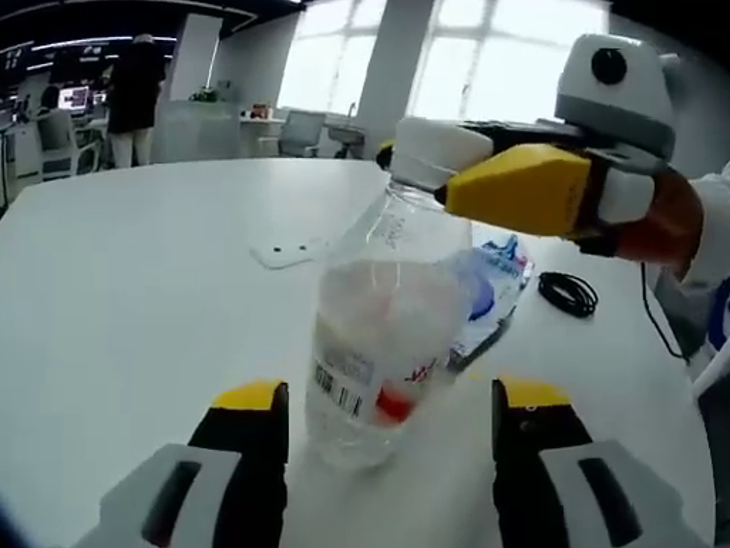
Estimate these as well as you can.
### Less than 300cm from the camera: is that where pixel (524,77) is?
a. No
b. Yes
b

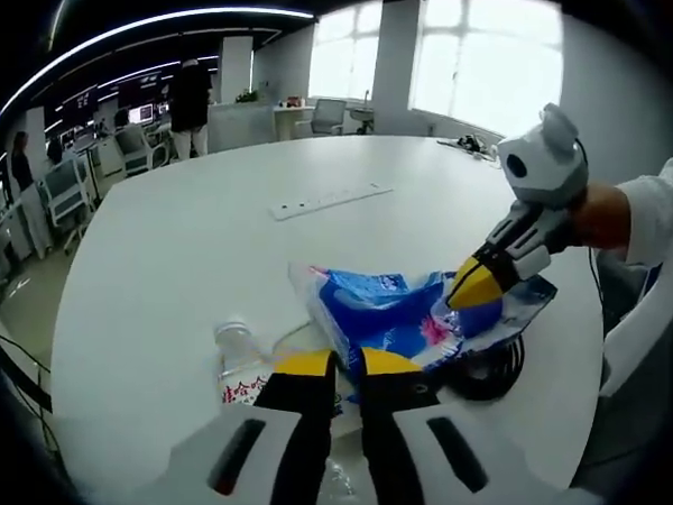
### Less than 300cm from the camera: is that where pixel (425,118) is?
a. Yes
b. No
a

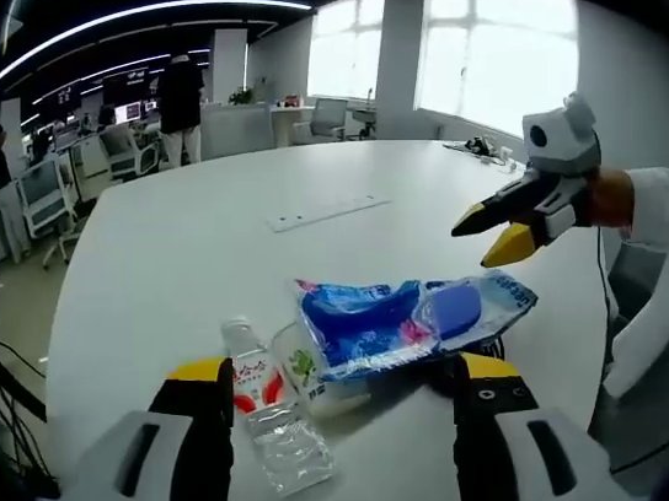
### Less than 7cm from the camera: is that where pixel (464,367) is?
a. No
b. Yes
a

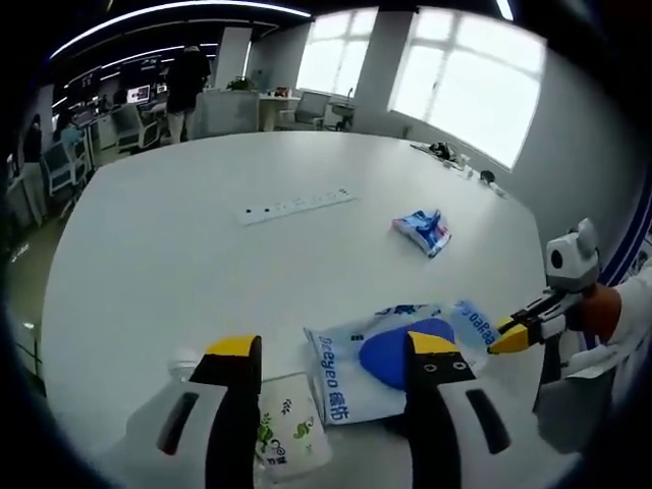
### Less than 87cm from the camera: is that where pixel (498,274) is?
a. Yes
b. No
a

